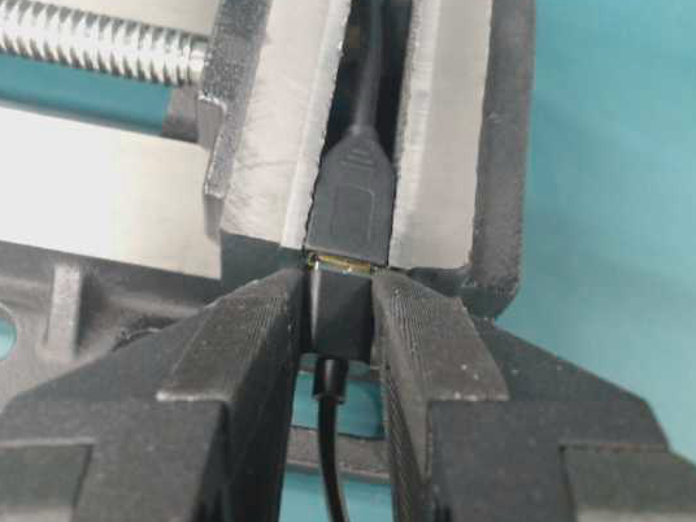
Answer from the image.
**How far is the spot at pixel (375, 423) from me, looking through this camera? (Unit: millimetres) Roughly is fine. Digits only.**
215

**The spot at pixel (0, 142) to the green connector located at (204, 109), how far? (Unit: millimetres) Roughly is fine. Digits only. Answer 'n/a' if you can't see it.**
n/a

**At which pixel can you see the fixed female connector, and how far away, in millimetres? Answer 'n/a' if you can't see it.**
(352, 209), 179 mm

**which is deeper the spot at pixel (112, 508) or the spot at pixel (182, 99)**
spot at pixel (182, 99)

